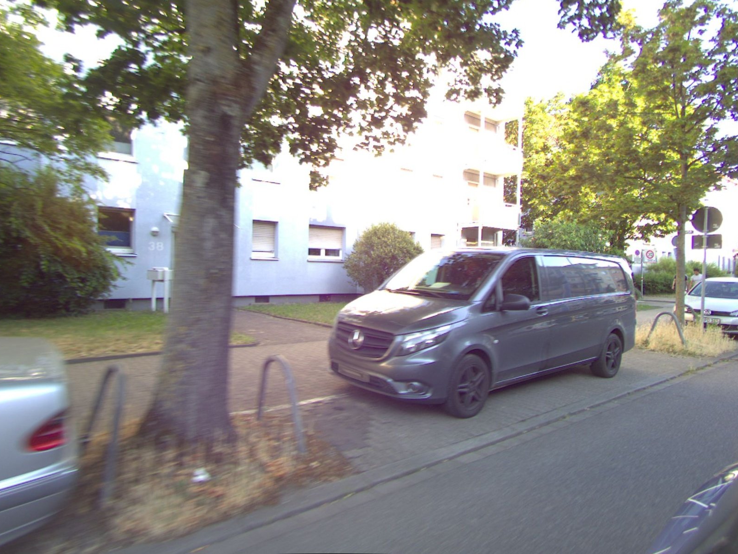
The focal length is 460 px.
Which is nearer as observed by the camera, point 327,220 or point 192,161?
point 192,161

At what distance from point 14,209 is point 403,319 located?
364 inches

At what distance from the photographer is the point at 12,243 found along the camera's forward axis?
9.57 metres

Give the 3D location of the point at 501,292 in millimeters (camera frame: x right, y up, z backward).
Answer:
(1500, -166, -5348)

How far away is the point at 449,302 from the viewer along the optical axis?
16.7 ft

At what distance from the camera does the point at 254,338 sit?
8.76m

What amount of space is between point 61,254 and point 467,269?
902 cm

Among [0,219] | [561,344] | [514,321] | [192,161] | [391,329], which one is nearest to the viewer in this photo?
[192,161]

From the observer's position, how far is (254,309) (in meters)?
14.4

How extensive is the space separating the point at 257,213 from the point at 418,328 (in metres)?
12.6

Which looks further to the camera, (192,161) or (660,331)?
(660,331)

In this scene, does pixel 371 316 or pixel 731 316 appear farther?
pixel 731 316

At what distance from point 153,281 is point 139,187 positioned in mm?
2864

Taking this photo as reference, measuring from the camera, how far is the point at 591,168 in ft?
33.2

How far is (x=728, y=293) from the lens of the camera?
1271 centimetres

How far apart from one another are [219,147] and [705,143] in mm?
12195

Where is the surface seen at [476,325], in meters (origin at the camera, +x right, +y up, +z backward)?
(1.14, -0.50, -5.00)

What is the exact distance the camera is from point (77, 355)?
261 inches

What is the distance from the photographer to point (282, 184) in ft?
55.3

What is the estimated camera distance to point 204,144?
341cm

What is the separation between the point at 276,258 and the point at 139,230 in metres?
4.86

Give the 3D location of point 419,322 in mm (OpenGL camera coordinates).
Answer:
(511, -451, -4808)

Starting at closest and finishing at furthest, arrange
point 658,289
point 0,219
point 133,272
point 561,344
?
point 561,344 < point 0,219 < point 133,272 < point 658,289
